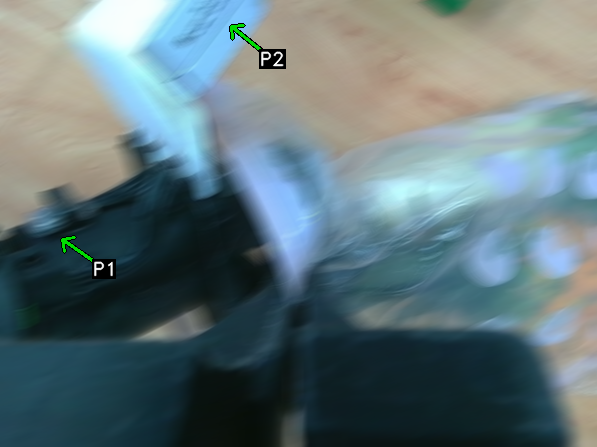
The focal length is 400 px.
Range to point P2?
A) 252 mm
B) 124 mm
B
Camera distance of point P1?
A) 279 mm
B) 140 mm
B
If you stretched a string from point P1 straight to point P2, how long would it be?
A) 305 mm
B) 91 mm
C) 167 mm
B
